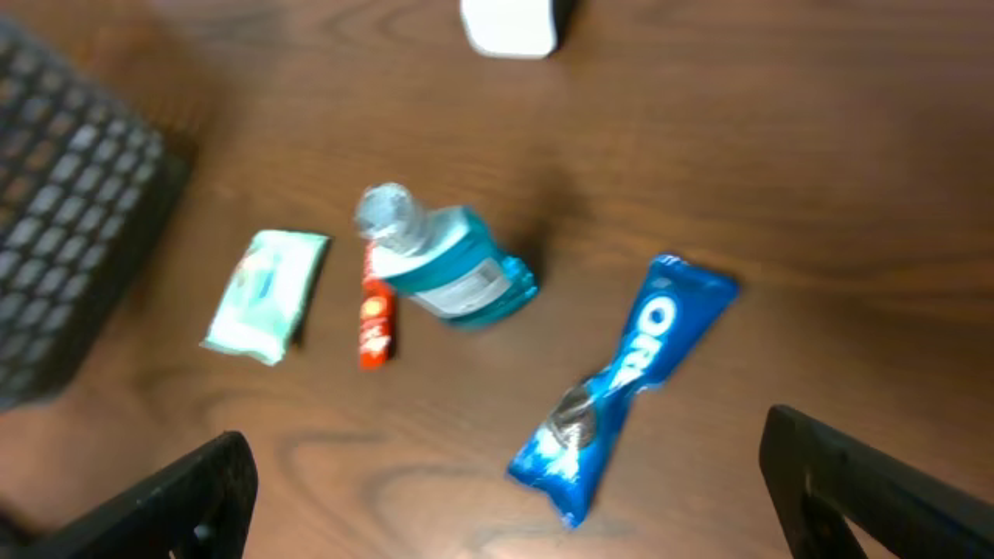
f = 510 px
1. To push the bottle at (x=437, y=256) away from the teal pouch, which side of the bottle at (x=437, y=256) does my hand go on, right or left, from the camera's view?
left
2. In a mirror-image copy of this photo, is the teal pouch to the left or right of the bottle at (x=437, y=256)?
right
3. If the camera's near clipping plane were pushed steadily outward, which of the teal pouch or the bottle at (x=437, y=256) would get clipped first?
the bottle
